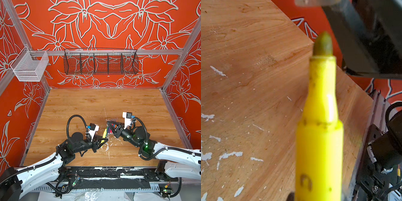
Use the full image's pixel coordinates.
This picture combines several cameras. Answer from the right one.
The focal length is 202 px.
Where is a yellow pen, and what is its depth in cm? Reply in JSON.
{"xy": [319, 138], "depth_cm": 5.7}
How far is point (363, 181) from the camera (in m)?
0.38
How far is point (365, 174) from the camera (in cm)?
39.0
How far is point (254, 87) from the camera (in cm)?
37.0
